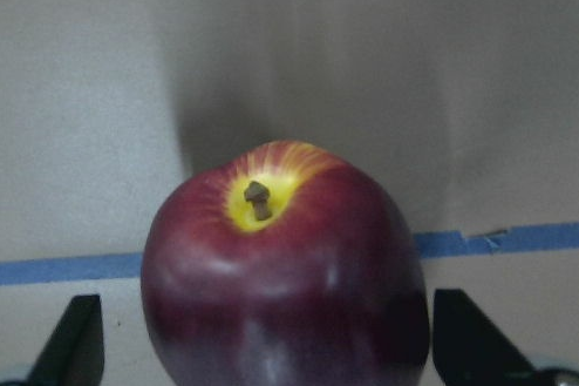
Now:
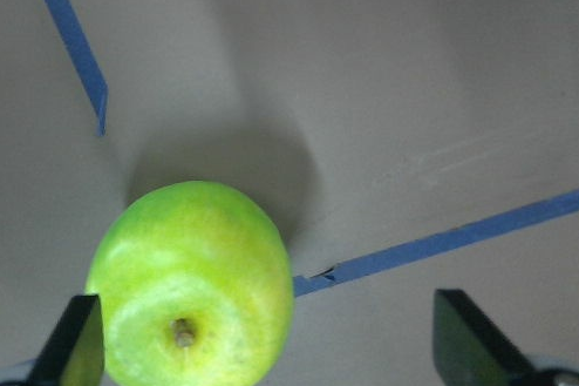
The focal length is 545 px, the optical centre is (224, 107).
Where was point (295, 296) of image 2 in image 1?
[439, 255]
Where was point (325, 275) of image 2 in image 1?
[491, 237]
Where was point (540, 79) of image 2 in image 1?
out of view
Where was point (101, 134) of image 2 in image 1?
out of view
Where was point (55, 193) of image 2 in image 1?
[158, 34]
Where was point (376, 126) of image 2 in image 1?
out of view
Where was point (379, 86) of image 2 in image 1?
out of view
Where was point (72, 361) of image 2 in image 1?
on the gripper
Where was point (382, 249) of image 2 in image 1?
out of view
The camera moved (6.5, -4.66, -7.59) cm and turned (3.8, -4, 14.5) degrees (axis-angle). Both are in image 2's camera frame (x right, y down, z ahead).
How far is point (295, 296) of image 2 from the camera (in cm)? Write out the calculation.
Same point in image 1: (439, 255)
Lens distortion: small
With the camera's turn undone = (439, 255) rotated by (-3.8, 4, -14.5) degrees = (525, 233)
Shift in x = 525 - 295 = 230 px
Pixels from centre = 525 - 224 = 301 px
Depth = (focal length × move right - pixels from centre × move ahead) / shift = (545 × 6.5 - 301 × (-7.59)) / 230 = (3542.5 - (-2284.59)) / 230 = 5827.09 / 230 = 25.3 cm
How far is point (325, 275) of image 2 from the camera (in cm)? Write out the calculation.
Same point in image 1: (491, 237)
Lens distortion: small
With the camera's turn undone = (491, 237) rotated by (-3.8, 4, -14.5) degrees = (574, 201)
Shift in x = 574 - 325 = 249 px
Pixels from centre = 574 - 224 = 350 px
Depth = (focal length × move right - pixels from centre × move ahead) / shift = (545 × 6.5 - 350 × (-7.59)) / 249 = (3542.5 - (-2656.5)) / 249 = 6199 / 249 = 24.9 cm
